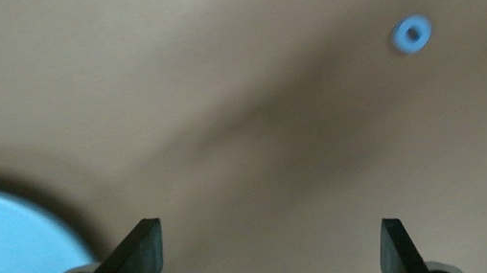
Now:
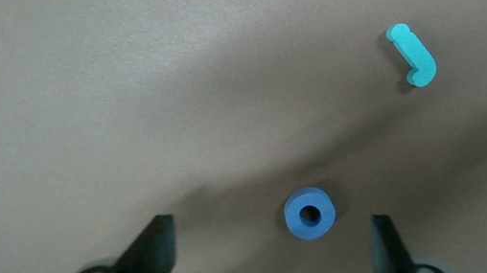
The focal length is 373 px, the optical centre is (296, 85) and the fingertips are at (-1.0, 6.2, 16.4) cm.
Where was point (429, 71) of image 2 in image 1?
out of view
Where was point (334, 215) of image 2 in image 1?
[430, 31]
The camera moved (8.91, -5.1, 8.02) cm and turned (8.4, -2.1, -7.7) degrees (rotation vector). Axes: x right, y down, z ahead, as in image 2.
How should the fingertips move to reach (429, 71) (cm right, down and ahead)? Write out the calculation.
Match in image 1: out of view, so can't triangulate
Depth by eye ≈ 18.3 cm
Right of the camera = (x - centre x) × depth / focal length = (429 - 296) × 18.3 / 373 = 6.5 cm
Down from the camera = (y - centre y) × depth / focal length = (71 - 85) × 18.3 / 373 = -0.7 cm
From the fingertips = (right, down, depth) - fingertips = (6.5, -0.7, 18.3) - (-1.0, 6.2, 16.4) = (7.5, -6.9, 1.9) cm
Between the fingers? no
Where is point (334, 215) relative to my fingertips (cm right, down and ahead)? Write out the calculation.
Match in image 1: (430, 31)
Lens distortion: small
With the camera's turn undone = (430, 31) rotated by (-8.4, 2.1, 7.7) degrees = (447, 105)
Disparity in x = 447 - 334 = 113 px
Pixels from centre = 447 - 296 = 151 px
Depth = (focal length × move right - pixels from centre × move ahead) / disparity = (373 × 8.91 - 151 × 8.02) / 113 = (3323.43 - 1211.02) / 113 = 2112.41 / 113 = 18.7 cm
Right of the camera = (x - centre x) × depth / focal length = (334 - 296) × 18.7 / 373 = 1.9 cm
Down from the camera = (y - centre y) × depth / focal length = (215 - 85) × 18.7 / 373 = 6.5 cm
From the fingertips = (right, down, depth) - fingertips = (1.9, 6.5, 18.7) - (-1.0, 6.2, 16.4) = (2.9, 0.3, 2.3) cm
Between the fingers? no
